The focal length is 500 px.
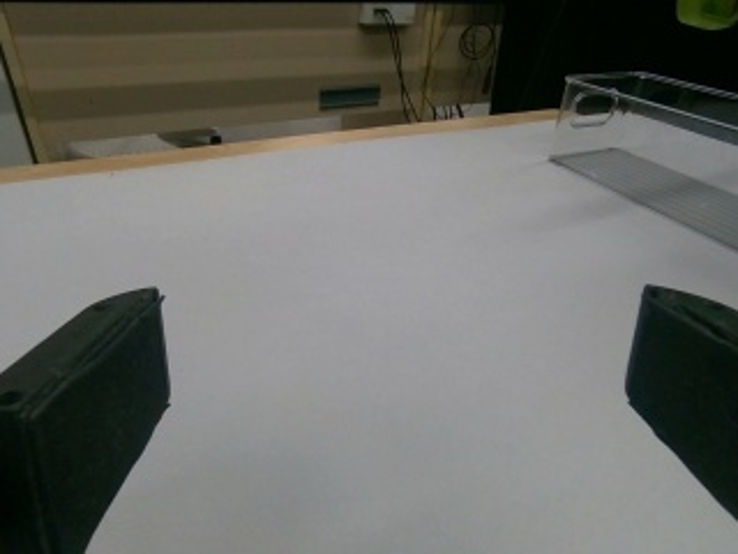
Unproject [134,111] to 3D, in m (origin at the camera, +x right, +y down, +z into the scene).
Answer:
(-0.638, -0.449, 1.324)

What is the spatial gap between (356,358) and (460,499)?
0.078 m

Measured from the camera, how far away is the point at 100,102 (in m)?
1.271

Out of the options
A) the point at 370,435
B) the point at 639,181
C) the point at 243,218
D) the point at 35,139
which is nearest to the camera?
the point at 370,435

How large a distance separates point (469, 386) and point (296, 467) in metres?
0.084

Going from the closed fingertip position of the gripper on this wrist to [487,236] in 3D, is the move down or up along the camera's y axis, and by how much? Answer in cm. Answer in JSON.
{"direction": "up", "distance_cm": 3.5}

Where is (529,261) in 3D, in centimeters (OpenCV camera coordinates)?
(9.9, -0.9, 31.5)

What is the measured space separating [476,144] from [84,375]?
1.581 feet

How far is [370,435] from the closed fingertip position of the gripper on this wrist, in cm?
9.7

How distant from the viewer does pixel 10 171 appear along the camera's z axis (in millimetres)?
430

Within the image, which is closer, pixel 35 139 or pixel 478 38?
pixel 35 139

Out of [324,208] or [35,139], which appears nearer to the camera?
[324,208]

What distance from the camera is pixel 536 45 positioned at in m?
1.385

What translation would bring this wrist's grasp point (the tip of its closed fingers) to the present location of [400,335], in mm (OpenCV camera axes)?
(11, 21, 133)

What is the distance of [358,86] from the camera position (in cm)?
158.8

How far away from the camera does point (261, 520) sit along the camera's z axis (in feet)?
0.530

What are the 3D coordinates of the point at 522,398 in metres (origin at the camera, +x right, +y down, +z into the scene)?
(0.065, 0.052, 0.217)

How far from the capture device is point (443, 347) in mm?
242

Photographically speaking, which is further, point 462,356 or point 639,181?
point 639,181

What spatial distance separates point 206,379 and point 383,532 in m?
0.098

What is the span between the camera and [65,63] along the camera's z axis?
46.89 inches

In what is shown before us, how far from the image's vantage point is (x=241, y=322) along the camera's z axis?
0.247 meters

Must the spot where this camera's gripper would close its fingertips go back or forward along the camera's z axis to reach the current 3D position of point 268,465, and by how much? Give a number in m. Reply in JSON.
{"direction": "forward", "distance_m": 0.066}

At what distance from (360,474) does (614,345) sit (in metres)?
0.149

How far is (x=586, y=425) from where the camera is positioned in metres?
0.207

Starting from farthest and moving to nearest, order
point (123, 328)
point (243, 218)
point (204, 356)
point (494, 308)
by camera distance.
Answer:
point (243, 218) → point (494, 308) → point (204, 356) → point (123, 328)

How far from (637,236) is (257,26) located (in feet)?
4.233
